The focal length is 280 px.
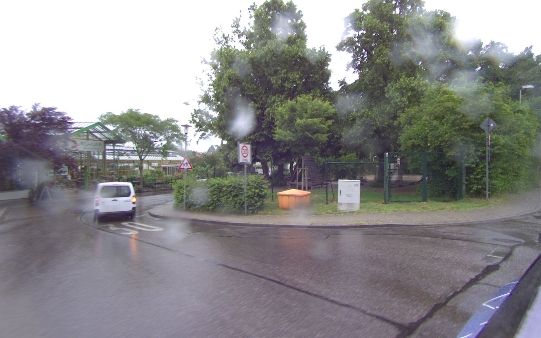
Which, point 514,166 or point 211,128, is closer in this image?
point 514,166

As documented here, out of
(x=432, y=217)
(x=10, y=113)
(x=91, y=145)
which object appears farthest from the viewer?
(x=91, y=145)

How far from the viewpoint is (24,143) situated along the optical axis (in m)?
18.2

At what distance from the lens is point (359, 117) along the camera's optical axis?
59.2ft

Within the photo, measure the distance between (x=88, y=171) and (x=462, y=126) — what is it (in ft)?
102

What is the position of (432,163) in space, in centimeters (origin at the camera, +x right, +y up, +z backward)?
(824, 13, -1387)

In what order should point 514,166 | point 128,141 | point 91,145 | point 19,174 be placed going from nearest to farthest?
point 514,166 < point 19,174 < point 91,145 < point 128,141

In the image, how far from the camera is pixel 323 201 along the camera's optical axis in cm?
1218

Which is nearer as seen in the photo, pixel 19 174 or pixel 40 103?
pixel 40 103

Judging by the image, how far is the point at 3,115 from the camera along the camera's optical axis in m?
19.5

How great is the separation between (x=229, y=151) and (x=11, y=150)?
13.6 metres

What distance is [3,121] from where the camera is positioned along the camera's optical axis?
63.6 ft

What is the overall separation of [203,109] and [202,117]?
8.82 feet

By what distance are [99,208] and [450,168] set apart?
1563cm

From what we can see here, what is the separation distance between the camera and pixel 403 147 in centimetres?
1384

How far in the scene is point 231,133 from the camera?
20.0 meters

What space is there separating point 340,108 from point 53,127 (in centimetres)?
2215

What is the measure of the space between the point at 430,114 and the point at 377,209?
556 centimetres

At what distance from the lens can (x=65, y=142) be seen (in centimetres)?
2347

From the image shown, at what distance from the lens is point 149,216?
1431cm

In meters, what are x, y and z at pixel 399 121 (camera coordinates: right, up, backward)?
(8.13, 2.61, -17.07)

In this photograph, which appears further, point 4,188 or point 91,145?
point 91,145

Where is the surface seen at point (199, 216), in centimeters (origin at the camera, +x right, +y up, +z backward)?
(-308, -224, -1284)
